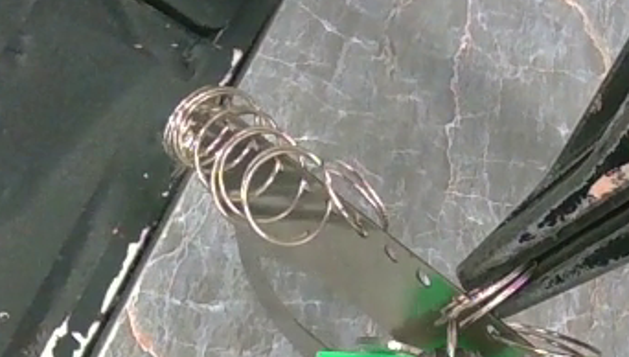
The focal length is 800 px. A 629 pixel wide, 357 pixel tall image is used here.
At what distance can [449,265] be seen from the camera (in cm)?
31.1

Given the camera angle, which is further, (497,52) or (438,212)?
(497,52)

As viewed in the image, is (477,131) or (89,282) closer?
(89,282)

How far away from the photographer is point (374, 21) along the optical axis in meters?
0.31

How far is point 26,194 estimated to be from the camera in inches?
9.90

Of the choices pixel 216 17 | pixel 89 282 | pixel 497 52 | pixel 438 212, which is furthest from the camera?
pixel 497 52

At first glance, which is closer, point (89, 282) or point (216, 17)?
point (89, 282)

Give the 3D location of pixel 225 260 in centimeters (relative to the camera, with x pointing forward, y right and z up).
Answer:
(27.4, -2.9, -2.8)

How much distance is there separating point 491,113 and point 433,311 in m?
0.20

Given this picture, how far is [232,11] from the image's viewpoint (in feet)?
0.93

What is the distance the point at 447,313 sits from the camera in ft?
0.49

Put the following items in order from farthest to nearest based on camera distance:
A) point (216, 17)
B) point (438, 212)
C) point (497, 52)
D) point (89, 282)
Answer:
point (497, 52)
point (438, 212)
point (216, 17)
point (89, 282)

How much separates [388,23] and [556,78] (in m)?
0.09

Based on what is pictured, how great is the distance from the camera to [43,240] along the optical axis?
0.25 m

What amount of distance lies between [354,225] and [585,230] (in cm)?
5.1

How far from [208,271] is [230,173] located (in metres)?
0.09

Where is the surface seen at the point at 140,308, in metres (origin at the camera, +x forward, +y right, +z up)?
(0.261, -0.053, -0.041)

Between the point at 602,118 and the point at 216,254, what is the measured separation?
5.86 inches

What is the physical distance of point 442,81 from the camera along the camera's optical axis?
0.32 m

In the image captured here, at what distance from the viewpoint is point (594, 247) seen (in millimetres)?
135

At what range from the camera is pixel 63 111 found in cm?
25.9

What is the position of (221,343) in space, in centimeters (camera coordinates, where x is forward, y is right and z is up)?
(26.9, -3.0, -5.5)

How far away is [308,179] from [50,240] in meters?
0.11
